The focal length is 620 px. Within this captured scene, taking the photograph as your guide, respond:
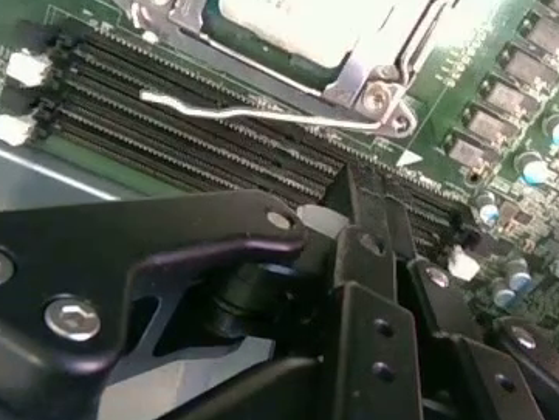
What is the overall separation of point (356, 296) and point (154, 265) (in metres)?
0.03

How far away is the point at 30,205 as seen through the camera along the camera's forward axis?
7.54 inches

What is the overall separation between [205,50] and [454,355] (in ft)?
0.41

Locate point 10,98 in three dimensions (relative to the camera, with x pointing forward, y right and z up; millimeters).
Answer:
(181, -76, 32)

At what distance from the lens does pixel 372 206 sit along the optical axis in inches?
5.48

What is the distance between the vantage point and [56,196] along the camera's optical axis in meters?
0.20

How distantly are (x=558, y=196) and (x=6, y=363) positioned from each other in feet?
0.61

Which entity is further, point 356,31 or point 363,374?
point 356,31

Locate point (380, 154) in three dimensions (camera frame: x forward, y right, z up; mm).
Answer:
(201, 33, 18)

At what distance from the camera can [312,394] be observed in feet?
0.27

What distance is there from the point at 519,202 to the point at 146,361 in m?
0.15

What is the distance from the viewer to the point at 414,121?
19.2 centimetres

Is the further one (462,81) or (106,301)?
(462,81)

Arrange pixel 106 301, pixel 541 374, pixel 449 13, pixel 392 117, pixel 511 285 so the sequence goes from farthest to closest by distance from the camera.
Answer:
pixel 511 285
pixel 392 117
pixel 449 13
pixel 541 374
pixel 106 301

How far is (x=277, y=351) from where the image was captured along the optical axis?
109 mm

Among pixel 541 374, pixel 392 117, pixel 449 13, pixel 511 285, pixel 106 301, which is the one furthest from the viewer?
pixel 511 285

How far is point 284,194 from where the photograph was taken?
20.9cm

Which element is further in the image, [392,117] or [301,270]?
[392,117]

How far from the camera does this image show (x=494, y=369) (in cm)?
9.2

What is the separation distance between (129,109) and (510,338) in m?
0.14

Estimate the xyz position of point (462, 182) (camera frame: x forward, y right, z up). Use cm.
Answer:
(20.4, 6.2, 0.9)

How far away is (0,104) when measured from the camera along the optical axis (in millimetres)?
182
